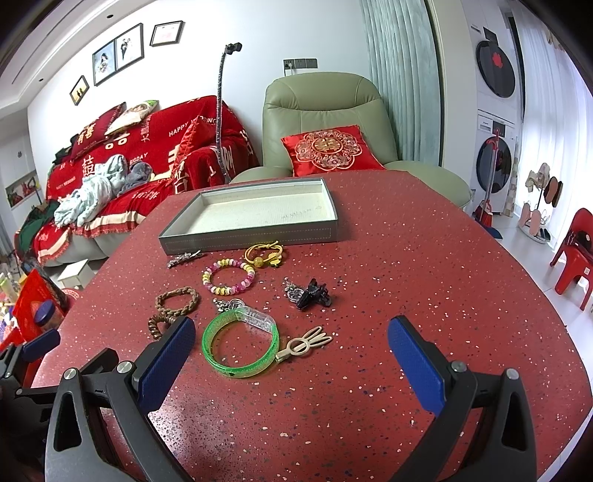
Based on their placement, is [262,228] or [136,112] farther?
[136,112]

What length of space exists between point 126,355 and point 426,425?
304 mm

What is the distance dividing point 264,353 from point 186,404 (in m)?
0.090

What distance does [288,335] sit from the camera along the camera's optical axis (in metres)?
0.211

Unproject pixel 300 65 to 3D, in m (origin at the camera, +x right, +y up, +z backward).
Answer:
(0.075, 1.438, -1.313)

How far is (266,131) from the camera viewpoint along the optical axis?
119.4 cm

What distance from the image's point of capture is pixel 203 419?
0.141m

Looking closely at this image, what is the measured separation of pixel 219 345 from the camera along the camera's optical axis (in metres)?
0.206

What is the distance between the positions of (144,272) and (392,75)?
158.0 centimetres

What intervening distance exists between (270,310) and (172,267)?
0.188 meters

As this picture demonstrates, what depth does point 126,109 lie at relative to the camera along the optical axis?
136.8 centimetres

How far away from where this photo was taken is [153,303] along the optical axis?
26.0 cm

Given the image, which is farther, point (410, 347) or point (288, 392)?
point (288, 392)

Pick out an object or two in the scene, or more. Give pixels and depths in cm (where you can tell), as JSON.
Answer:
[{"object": "star clip", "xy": [185, 258], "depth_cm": 32.7}, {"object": "yellow tie", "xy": [265, 254]}, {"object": "red plastic chair", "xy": [573, 256]}, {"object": "braided brown band", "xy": [178, 300]}, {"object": "brown coil tie", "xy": [158, 326]}, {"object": "grey tray", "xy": [252, 237], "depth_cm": 33.1}]

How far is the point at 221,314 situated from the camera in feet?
0.731

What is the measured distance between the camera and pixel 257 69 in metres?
1.323

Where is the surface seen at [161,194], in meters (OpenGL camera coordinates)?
(-0.663, 0.303, -1.009)

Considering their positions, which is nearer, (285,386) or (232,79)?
(285,386)
